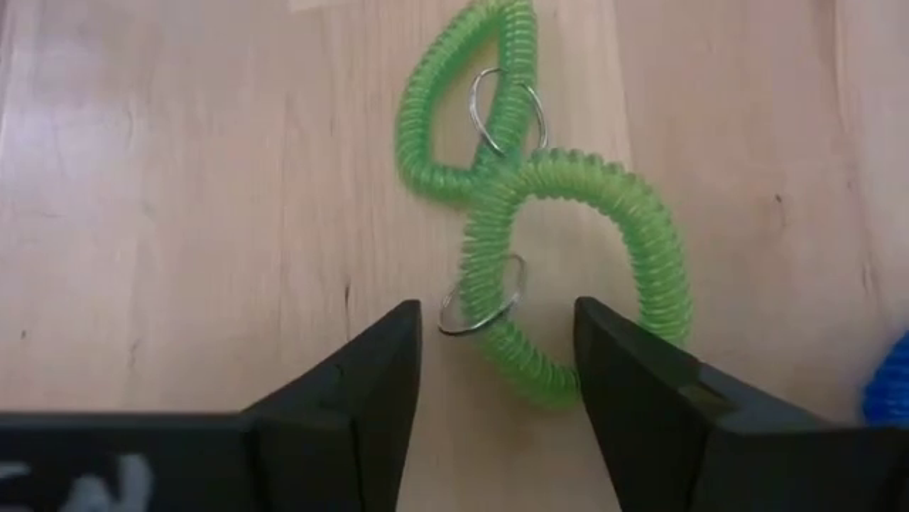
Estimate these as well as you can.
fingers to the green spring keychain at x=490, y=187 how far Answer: 35 mm.
